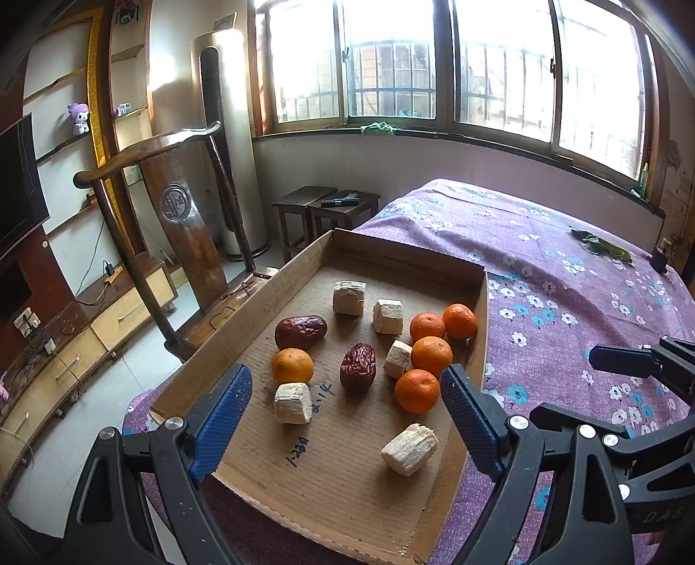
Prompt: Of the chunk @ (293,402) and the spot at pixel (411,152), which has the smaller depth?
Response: The chunk @ (293,402)

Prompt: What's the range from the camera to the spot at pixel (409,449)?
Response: 14.2 cm

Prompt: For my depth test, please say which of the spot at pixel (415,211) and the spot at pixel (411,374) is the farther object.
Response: The spot at pixel (415,211)

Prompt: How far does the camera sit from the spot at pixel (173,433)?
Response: 6.1 cm

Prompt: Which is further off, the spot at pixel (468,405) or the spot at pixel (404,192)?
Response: The spot at pixel (404,192)

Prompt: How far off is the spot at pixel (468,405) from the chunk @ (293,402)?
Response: 12.2 cm

